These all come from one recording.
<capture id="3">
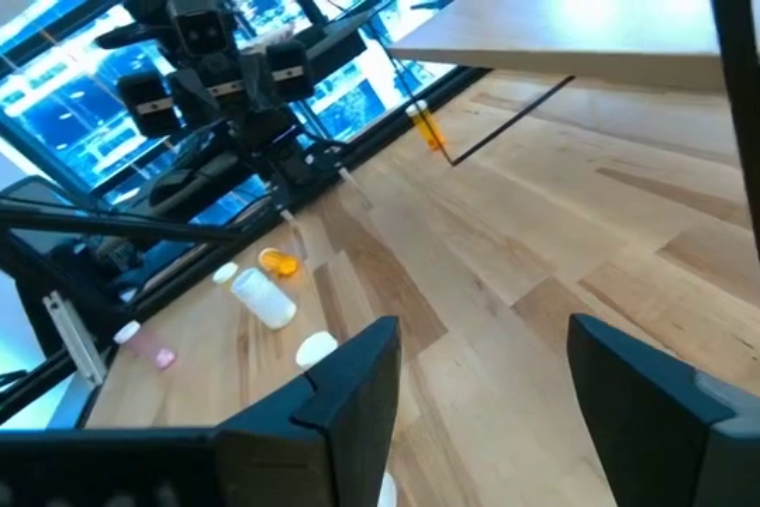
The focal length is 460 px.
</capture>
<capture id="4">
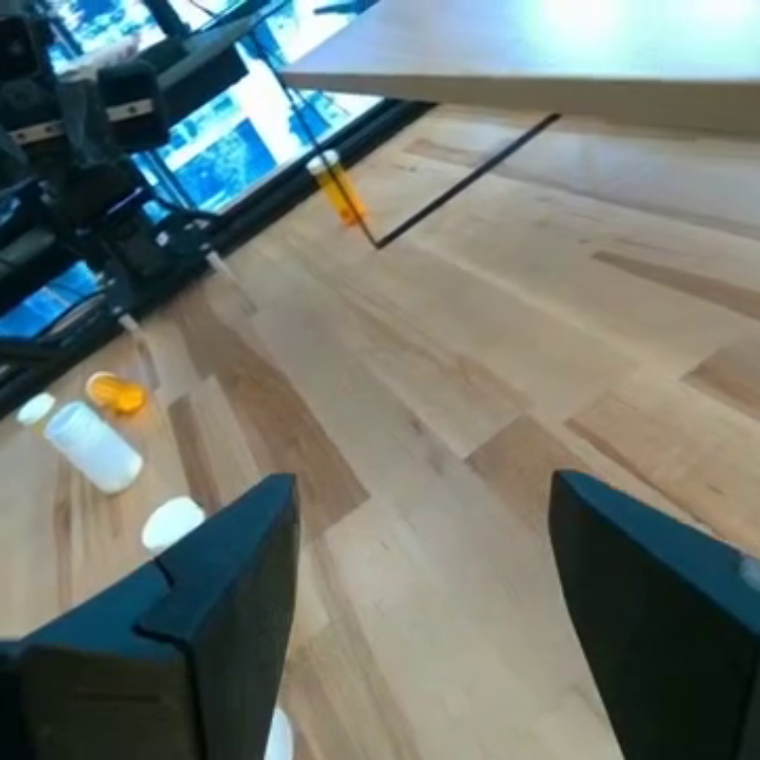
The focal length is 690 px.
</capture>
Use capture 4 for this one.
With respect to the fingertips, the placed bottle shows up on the left side of the frame.
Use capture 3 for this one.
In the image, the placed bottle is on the left.
